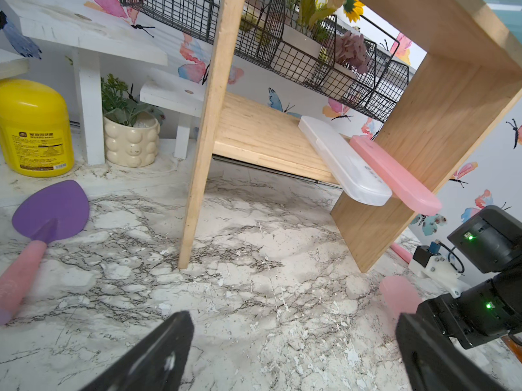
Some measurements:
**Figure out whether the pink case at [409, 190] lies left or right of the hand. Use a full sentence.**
The pink case at [409, 190] is positioned to the gripper's right.

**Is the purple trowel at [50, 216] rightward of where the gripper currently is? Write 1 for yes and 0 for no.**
0

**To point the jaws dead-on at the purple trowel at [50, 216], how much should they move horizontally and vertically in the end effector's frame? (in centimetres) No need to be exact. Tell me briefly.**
It's 34 centimetres to the left and 7 centimetres down.

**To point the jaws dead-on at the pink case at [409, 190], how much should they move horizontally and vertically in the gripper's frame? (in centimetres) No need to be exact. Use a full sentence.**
The gripper should go 17 centimetres to the right and 5 centimetres down.

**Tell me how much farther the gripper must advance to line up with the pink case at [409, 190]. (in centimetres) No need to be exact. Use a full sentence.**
The along-axis distance from the fingertips to the pink case at [409, 190] works out to 23 centimetres.

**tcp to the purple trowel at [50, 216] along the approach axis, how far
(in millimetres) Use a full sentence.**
The fingertips would come level with the purple trowel at [50, 216] after a forward move of 202 millimetres.

